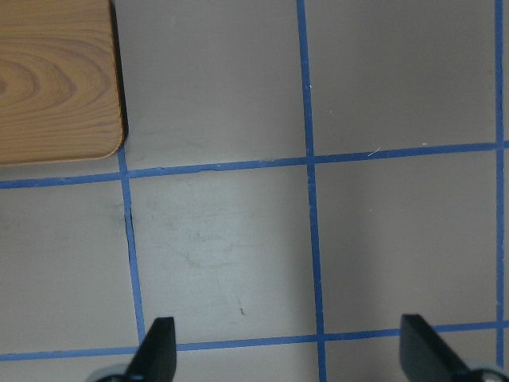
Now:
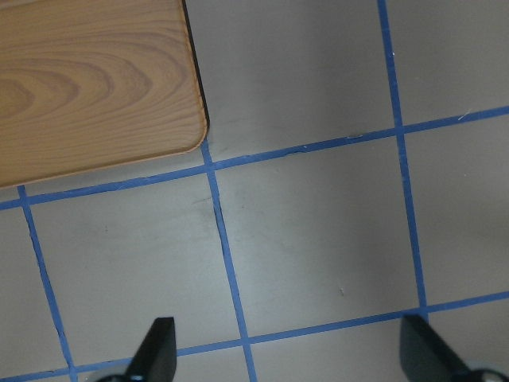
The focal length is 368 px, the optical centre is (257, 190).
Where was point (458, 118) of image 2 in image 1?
[368, 154]
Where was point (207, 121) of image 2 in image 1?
[124, 130]
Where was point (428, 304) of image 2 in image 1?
[325, 332]
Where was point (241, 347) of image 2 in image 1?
hidden
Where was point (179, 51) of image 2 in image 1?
[105, 61]
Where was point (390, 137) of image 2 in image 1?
[301, 165]
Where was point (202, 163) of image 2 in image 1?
[117, 170]
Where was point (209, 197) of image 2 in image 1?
[121, 204]
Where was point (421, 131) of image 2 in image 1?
[331, 163]
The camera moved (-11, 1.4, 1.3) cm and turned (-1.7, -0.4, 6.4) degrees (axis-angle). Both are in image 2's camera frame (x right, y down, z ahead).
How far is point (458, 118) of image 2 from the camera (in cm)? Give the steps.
Same point in image 1: (368, 154)
Lens distortion: small
With the camera's turn undone = (368, 154) rotated by (1.7, 0.4, -6.4) degrees = (366, 130)
Disparity in x = 366 − 458 = -92 px
Pixels from centre = 366 − 257 = 109 px
Depth = (focal length × move right − pixels from centre × move ahead) / disparity = (368 × (-11) − 109 × 1.3) / (-92) = (-4048 − 141.7) / (-92) = -4189.7 / (-92) = 45.5 cm
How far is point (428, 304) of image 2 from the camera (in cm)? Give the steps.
Same point in image 1: (325, 332)
Lens distortion: small
With the camera's turn undone = (325, 332) rotated by (1.7, 0.4, -6.4) degrees = (342, 311)
Disparity in x = 342 − 428 = -86 px
Pixels from centre = 342 − 257 = 85 px
Depth = (focal length × move right − pixels from centre × move ahead) / disparity = (368 × (-11) − 85 × 1.3) / (-86) = (-4048 − 110.5) / (-86) = -4158.5 / (-86) = 48.4 cm
